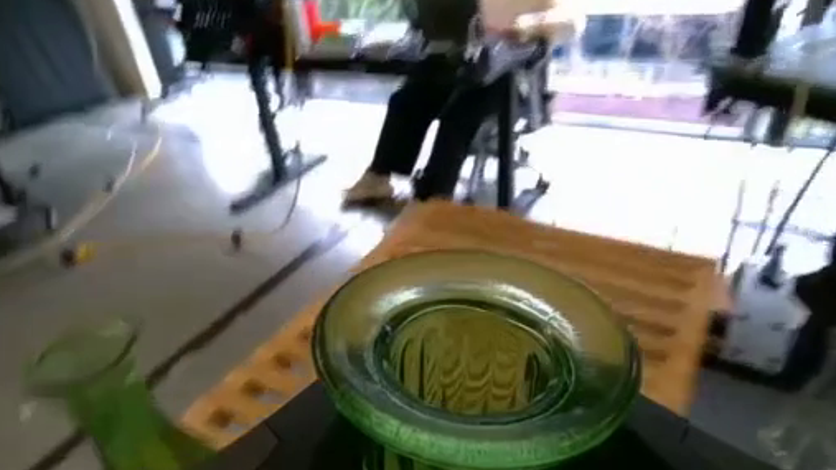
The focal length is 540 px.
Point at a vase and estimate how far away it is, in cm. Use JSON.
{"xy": [475, 358], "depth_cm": 9.5}
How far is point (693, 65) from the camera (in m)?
2.896
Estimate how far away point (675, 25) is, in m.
2.814
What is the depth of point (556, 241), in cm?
43.4
